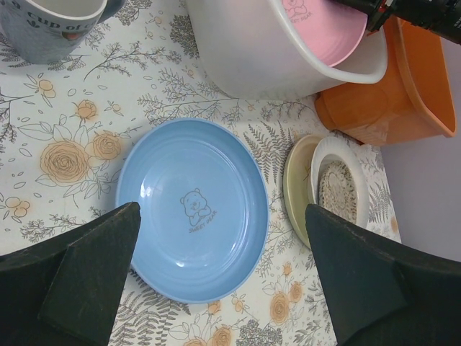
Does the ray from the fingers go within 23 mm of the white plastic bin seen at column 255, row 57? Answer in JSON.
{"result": false}
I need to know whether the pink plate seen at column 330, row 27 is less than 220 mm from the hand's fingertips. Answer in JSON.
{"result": false}
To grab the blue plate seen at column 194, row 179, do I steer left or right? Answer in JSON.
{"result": "left"}
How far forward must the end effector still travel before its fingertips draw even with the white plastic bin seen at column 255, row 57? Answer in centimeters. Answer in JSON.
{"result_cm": 21.3}
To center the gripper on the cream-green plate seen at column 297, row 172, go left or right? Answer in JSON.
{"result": "right"}
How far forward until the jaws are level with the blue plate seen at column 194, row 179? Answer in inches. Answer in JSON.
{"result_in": 5.0}
